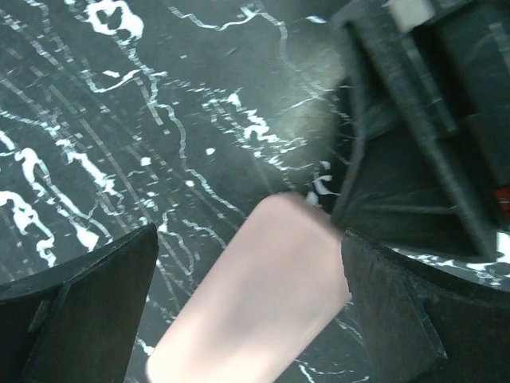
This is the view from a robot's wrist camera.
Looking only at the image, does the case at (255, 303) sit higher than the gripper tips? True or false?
false
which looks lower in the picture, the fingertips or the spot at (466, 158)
the fingertips
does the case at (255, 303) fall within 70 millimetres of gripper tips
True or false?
true
